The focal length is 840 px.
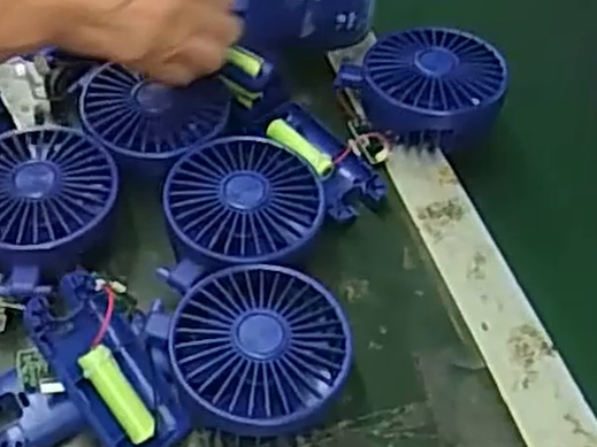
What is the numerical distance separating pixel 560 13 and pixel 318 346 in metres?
0.922

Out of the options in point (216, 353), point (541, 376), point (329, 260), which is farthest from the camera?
point (329, 260)

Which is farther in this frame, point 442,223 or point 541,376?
point 442,223

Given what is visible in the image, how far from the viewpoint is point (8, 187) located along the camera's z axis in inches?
17.75

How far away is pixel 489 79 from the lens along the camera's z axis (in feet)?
1.695

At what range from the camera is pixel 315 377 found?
40.0 centimetres

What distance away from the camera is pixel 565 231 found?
0.599 m

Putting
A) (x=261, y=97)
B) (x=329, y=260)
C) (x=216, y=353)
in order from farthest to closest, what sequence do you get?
(x=261, y=97) > (x=329, y=260) > (x=216, y=353)

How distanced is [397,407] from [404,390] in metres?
0.010

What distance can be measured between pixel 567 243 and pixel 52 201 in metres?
0.350

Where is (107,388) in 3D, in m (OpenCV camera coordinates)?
(-0.090, 0.078, 0.394)

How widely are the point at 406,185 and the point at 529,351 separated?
0.126 meters

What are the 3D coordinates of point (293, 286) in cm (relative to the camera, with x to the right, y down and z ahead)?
(-0.2, 3.2, 42.7)

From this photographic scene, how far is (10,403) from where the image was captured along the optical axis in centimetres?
41.3

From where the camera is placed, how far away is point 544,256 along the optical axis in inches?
23.31

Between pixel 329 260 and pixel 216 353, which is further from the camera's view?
pixel 329 260

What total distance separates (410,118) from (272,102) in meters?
0.098

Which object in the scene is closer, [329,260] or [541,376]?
[541,376]

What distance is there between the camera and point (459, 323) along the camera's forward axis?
1.518 feet

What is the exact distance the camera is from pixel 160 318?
42.6 centimetres

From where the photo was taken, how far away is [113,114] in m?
0.500

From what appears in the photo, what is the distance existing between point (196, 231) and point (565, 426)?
0.211m

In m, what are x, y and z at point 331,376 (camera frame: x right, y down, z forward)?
(0.016, 0.072, 0.401)
